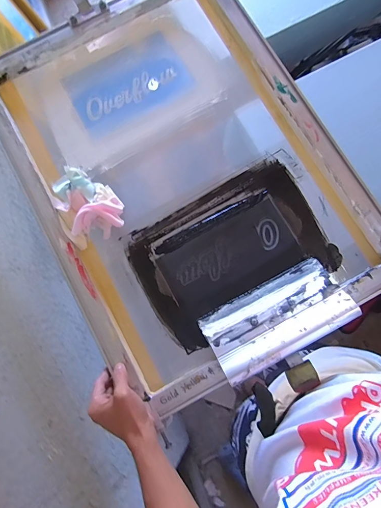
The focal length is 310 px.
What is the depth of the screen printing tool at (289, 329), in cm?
50.6
